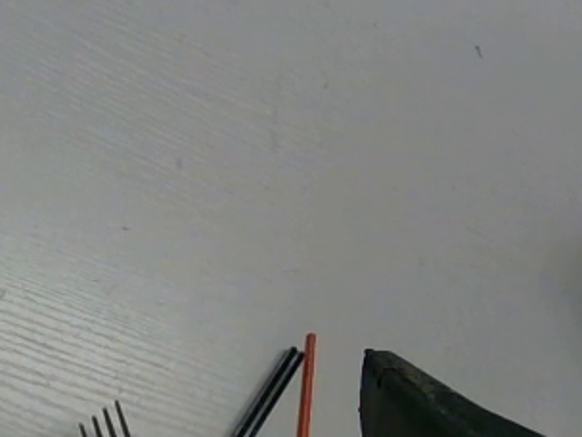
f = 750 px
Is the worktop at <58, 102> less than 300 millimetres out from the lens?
nope
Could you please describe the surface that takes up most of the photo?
It is a flat, pale grey or whitish surface, like a tabletop.
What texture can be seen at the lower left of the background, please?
Fine, wood-grain-like lines
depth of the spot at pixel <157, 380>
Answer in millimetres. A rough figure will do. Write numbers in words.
three hundred seventy-three millimetres
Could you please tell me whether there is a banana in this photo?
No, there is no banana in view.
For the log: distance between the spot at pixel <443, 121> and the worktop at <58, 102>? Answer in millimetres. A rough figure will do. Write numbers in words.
two hundred sixty-one millimetres
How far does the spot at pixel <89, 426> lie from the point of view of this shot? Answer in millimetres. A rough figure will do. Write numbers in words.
three hundred forty-nine millimetres
